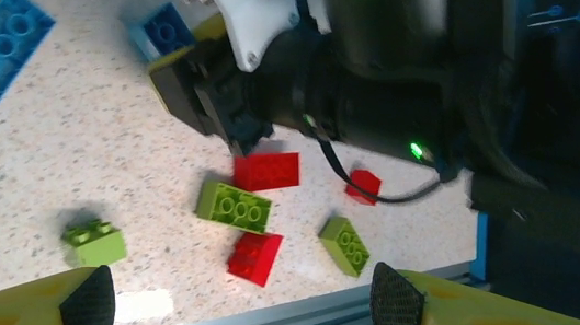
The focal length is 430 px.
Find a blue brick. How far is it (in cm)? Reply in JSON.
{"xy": [14, 28], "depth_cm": 25.3}
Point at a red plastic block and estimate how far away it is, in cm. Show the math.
Position in the image: (251, 262)
Edge pixels: (245, 278), (260, 236)
Size in pixels = sqrt((260 - 245)**2 + (278 - 236)**2) = 45 px
Actual size ~ 3.7 cm
Distance = focal length * actual size / size in pixels = 430 * 3.7 / 45 = 35.4 cm
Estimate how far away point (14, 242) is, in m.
0.269
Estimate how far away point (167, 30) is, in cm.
29.9
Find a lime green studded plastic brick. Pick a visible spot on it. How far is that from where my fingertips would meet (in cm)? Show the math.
Where the fingertips would meet: at (243, 289), depth ~ 9.3 cm
Lime green studded plastic brick: at (243, 210), depth ~ 36.4 cm
Forward = object depth - fingertip depth = 36.4 - 9.3 = 27.1 cm
Right of the fingertips ~ 0.4 cm
Down from the fingertips ~ 3.2 cm
Total distance = sqrt(forward**2 + right**2 + down**2) = sqrt(27.1**2 + 0.4**2 + 3.2**2) = 27.3 cm
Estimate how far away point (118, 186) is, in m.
0.314
